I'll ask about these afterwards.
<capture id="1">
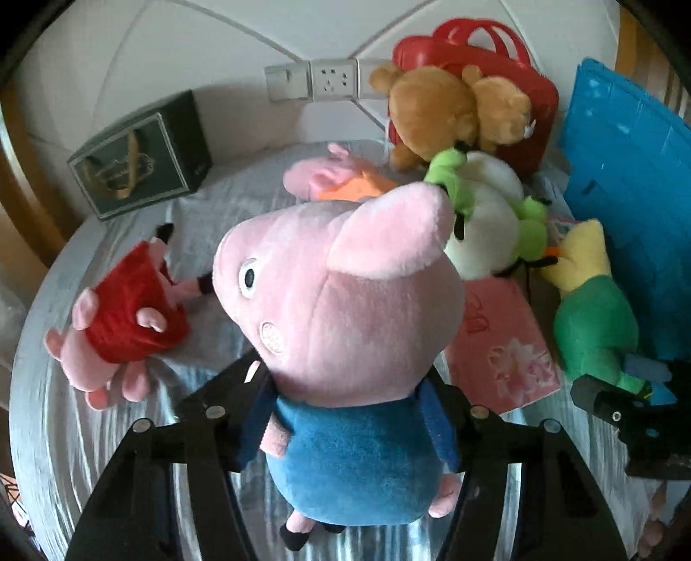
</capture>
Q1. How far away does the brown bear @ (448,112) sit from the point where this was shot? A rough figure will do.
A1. 213 mm

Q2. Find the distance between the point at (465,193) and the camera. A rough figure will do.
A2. 202 mm

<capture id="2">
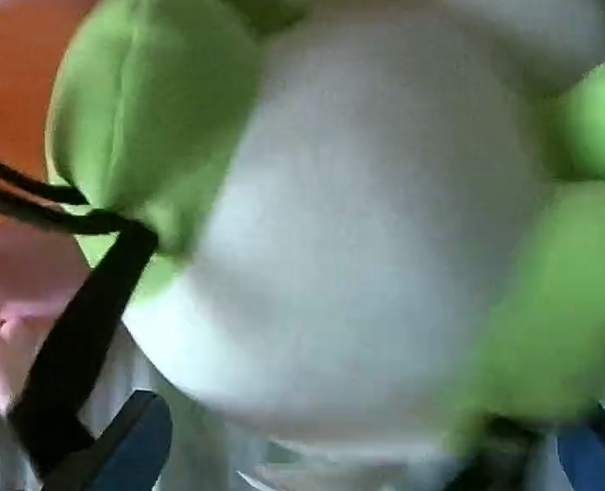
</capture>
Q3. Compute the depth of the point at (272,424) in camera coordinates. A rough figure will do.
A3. 93 mm

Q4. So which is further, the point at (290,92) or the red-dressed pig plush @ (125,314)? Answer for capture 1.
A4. The point at (290,92)

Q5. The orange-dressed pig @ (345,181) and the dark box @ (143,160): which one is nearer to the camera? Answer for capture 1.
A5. The orange-dressed pig

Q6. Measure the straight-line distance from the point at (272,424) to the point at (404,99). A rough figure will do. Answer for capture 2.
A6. 63 mm

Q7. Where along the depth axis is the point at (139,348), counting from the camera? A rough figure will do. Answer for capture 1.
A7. 182 mm

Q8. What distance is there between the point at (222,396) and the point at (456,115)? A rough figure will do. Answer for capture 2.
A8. 66 mm

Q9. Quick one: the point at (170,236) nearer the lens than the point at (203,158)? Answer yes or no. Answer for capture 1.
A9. Yes

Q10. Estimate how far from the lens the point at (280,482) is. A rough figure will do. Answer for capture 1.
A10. 90 mm

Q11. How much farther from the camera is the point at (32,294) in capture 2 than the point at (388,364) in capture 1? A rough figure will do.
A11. 30 mm

